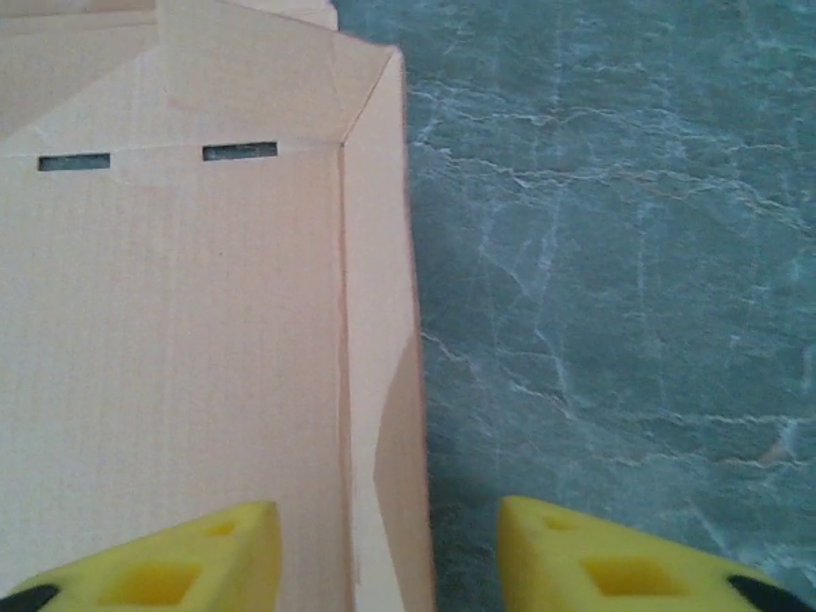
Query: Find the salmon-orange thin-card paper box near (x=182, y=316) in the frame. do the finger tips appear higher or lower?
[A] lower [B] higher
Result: [A]
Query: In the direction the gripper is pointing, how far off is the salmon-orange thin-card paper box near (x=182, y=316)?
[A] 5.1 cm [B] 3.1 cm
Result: [A]
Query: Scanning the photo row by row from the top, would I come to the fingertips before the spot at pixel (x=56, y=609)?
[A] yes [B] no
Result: [A]
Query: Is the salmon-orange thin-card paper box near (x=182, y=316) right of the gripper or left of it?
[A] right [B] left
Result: [B]
